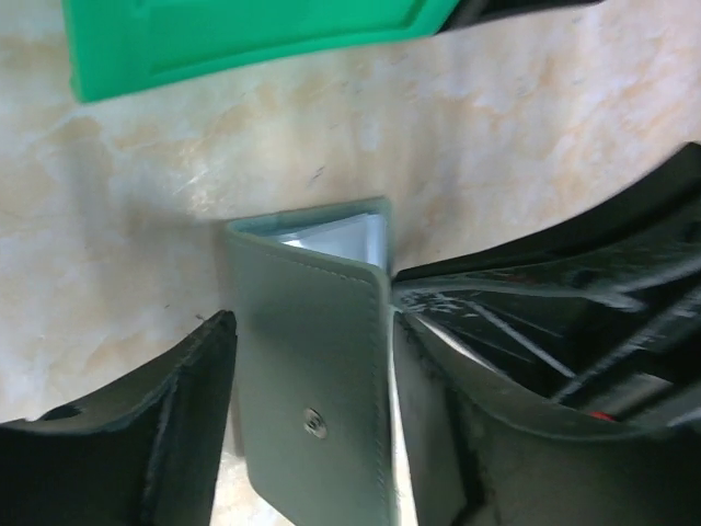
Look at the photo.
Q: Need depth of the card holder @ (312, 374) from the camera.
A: Around 145 millimeters.
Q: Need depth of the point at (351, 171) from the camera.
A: Around 198 millimeters.
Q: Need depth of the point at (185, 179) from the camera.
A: Around 153 millimeters.
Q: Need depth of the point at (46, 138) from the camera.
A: Around 125 millimeters.
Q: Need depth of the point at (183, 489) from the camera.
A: Around 90 millimeters.
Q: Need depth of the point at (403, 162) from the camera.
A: Around 215 millimeters.
